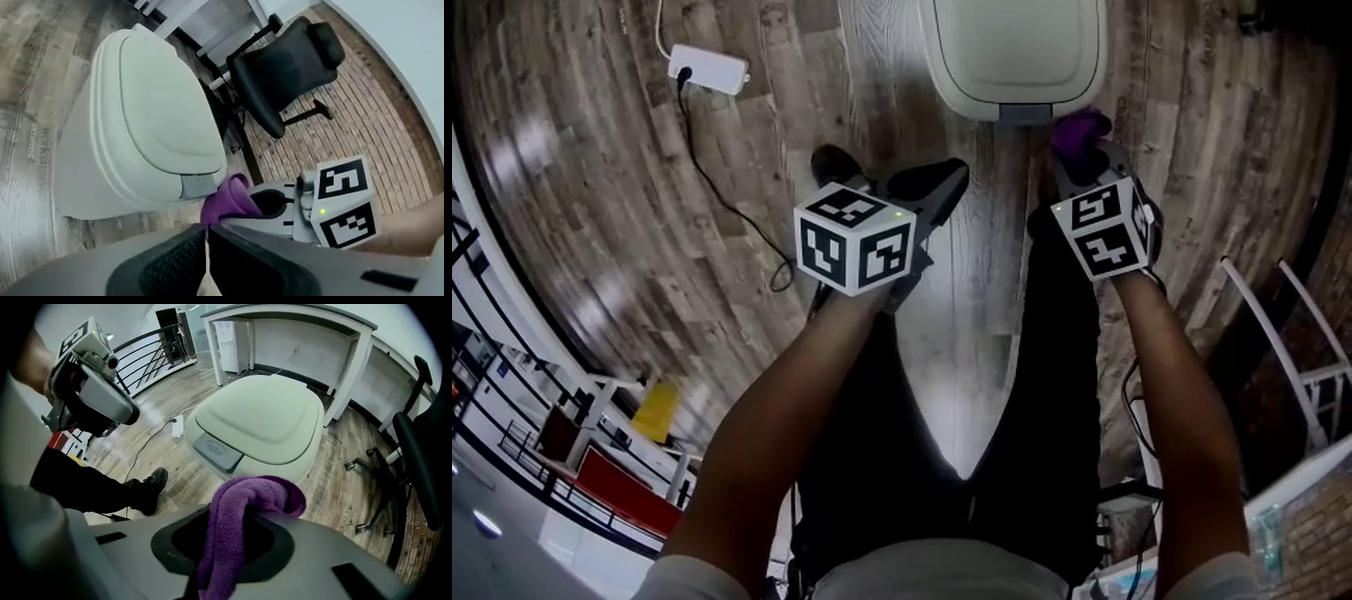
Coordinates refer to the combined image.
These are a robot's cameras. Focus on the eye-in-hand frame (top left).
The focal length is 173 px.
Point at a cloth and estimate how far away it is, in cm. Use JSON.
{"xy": [228, 198], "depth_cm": 22.3}
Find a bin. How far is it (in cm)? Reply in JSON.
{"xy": [149, 123], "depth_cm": 18.0}
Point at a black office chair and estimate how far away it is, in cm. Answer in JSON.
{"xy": [285, 73], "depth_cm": 109.8}
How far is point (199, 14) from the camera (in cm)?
138.6
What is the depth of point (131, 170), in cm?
15.0
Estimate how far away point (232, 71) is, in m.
0.802
